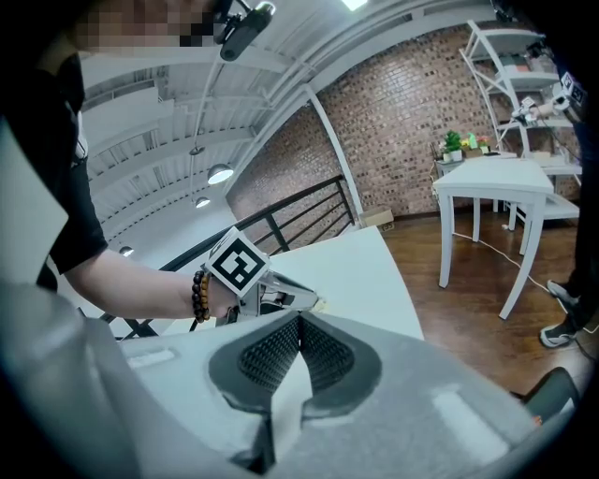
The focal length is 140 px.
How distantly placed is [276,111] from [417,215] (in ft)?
10.30

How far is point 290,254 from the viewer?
0.57 metres

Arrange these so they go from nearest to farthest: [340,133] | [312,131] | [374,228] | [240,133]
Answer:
1. [374,228]
2. [340,133]
3. [312,131]
4. [240,133]

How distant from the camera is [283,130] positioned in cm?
235.1

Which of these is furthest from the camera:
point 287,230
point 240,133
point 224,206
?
point 224,206

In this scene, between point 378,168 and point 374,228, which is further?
point 378,168

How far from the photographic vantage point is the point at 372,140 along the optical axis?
1.61 metres

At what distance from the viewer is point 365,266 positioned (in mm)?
306

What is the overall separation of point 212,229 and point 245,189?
82.54 inches

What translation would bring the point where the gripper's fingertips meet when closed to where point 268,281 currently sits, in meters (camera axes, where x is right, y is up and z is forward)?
(-0.044, -0.007, 0.101)

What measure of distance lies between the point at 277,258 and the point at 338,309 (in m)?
0.40

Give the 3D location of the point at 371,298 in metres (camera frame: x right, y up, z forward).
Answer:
(0.121, -0.100, 0.223)

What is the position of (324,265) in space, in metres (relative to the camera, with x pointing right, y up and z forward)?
(0.064, -0.067, 0.392)

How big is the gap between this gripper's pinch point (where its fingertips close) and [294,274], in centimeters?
31.6

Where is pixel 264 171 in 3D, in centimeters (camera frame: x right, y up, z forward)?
(-93.9, 176.7, 328.3)

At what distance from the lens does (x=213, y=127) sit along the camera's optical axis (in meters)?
2.05

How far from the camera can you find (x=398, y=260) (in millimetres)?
1295

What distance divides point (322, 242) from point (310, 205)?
2.59 metres

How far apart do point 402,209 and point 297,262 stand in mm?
2132

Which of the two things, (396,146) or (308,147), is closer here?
(396,146)

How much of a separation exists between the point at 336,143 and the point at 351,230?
54.71 inches

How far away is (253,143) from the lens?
2.73m

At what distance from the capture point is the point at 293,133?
2277mm

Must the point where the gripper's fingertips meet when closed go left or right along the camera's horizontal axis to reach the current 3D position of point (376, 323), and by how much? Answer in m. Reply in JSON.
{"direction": "right", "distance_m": 0.118}

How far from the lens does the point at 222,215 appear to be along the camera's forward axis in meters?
5.11

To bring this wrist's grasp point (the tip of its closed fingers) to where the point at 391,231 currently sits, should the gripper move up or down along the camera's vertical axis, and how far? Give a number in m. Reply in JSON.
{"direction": "up", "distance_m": 0.196}

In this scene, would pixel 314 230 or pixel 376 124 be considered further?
pixel 314 230
